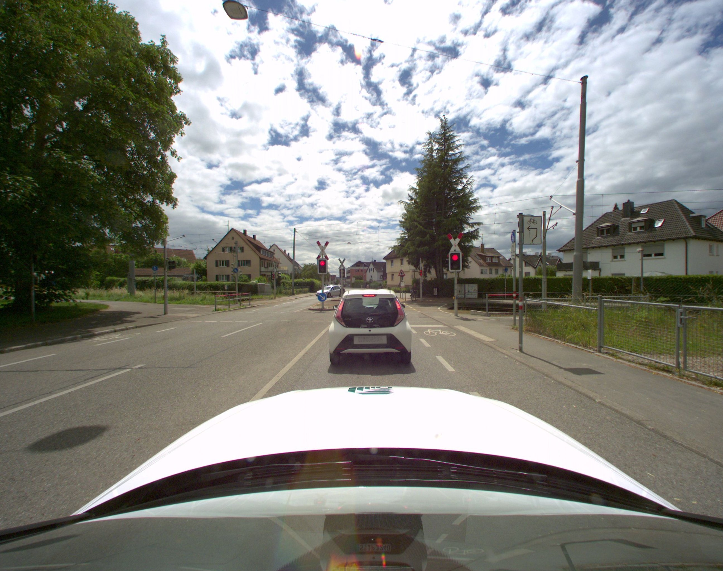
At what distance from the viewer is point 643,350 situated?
5.60 metres

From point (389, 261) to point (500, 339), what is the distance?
5042cm

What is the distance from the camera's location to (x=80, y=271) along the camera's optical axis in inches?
555

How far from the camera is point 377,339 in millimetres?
5178

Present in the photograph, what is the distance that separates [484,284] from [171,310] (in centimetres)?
2511

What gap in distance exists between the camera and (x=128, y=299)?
77.6ft

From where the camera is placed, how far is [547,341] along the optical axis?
6929 mm

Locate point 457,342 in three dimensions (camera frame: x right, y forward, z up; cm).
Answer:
(241, 717, -154)

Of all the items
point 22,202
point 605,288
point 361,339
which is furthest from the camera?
point 605,288

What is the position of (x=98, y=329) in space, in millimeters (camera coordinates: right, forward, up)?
(-9584, 9684, -1609)

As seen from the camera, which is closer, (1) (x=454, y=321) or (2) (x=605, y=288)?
(1) (x=454, y=321)

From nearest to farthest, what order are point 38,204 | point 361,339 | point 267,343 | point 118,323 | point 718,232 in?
point 361,339 → point 267,343 → point 38,204 → point 118,323 → point 718,232

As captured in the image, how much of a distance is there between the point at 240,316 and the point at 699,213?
4484 centimetres

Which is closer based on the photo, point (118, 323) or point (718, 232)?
point (118, 323)

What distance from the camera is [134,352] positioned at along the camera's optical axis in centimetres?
650

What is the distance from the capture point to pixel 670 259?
27386 millimetres

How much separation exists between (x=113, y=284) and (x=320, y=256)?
5137cm

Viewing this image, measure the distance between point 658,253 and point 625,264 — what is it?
3938 mm

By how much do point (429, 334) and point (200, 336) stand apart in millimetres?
7186

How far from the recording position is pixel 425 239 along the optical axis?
80.9 ft

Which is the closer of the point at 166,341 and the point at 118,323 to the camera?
the point at 166,341

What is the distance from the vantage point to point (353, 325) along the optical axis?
204 inches

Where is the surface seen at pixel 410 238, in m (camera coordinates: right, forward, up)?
(4.53, 27.82, 4.57)
